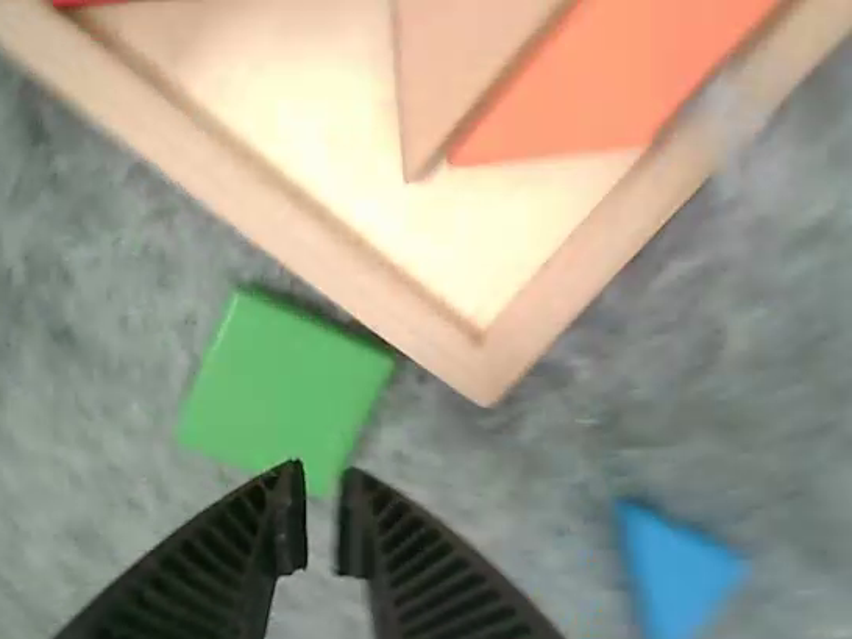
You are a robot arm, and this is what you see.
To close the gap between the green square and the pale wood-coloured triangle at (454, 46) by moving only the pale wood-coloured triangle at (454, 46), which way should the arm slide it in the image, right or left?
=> left
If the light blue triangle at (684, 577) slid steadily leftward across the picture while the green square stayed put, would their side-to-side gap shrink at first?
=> yes
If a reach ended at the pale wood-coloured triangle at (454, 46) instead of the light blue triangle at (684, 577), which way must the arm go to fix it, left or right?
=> right
